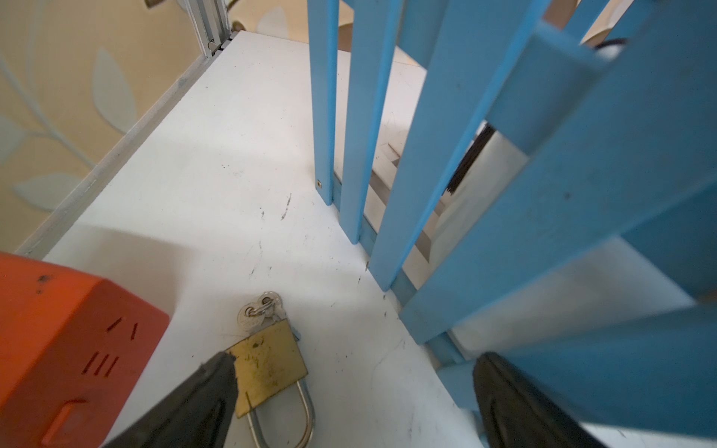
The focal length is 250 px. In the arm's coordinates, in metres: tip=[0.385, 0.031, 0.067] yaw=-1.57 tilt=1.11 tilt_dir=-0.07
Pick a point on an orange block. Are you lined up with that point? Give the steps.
Orange block: at (80, 333)
Going straight down, the gripper lands at: (344, 382)
Error right in the picture ≈ -0.105 m
Error up in the picture ≈ 0.008 m
Picture right, in the arm's axes = (cos(yaw), sin(yaw)) = (cos(-1.57), sin(-1.57)) = (0.001, -1.000)
Picture up, in the arm's axes = (-sin(yaw), cos(yaw)) = (1.000, 0.001)
Move = error right × picture right + error up × picture up = -0.105 × (0.001, -1.000) + 0.008 × (1.000, 0.001) = (0.008, 0.105) m
Target = tip + move = (0.385, 0.031) + (0.008, 0.105) = (0.393, 0.136) m
Distance to move = √(0.008² + 0.105²) = 0.105 m
Lined up (within 0.02 m)? 0.105 ≥ 0.02, so no
